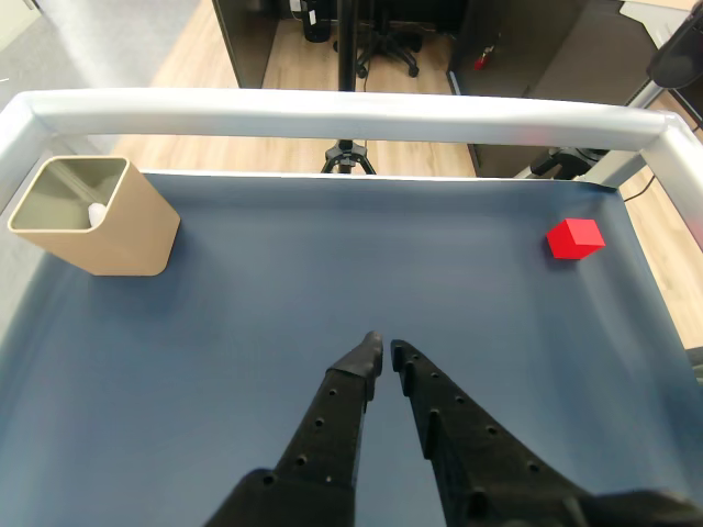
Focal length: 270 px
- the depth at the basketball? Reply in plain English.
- I can't find the basketball in this picture.
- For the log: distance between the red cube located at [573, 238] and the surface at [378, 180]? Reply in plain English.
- About 9.6 inches apart.
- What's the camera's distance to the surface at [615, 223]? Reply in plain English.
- The camera is 14.1 inches from the surface at [615, 223].
